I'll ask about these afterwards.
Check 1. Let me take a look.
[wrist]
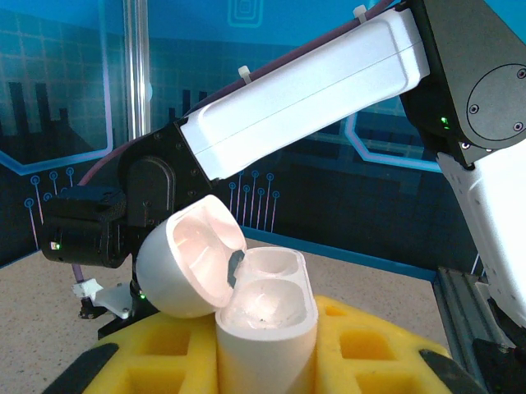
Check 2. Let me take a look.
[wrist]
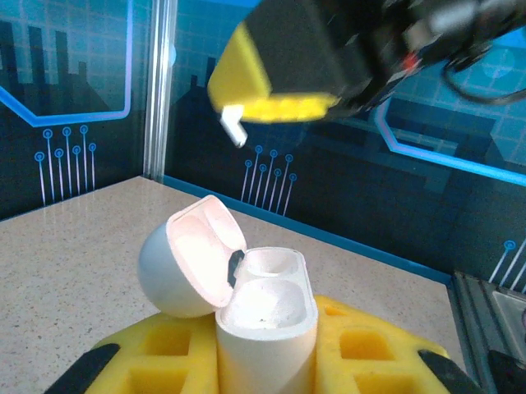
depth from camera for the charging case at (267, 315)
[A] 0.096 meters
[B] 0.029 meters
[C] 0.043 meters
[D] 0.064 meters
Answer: [D]
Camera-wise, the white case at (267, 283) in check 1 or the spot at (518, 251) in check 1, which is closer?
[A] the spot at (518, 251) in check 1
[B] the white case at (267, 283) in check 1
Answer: [B]
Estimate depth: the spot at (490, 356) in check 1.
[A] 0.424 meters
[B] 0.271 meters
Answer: [A]
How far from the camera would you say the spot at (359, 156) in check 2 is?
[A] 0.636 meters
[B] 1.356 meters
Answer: [A]
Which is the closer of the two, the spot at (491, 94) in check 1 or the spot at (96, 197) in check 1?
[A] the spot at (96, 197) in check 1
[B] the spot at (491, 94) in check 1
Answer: [B]
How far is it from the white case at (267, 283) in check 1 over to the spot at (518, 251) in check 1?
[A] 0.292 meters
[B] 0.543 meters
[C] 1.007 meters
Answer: [A]
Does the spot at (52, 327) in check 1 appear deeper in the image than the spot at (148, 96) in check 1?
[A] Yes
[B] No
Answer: [B]
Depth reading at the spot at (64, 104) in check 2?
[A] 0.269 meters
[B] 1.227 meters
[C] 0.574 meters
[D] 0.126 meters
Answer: [C]
